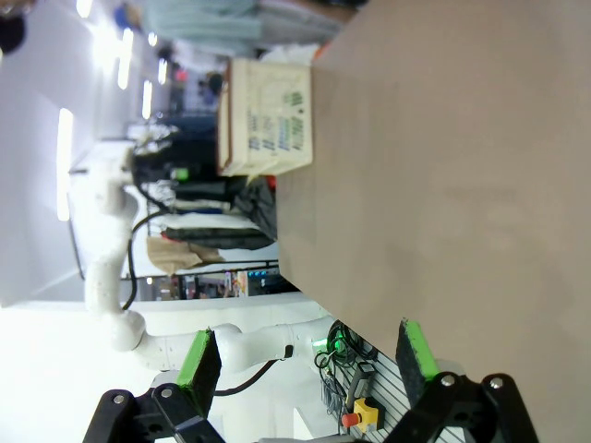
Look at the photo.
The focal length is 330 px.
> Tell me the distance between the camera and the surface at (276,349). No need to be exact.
97 centimeters
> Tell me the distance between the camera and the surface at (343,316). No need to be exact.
67 centimeters
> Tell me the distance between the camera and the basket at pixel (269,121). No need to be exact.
77 centimeters
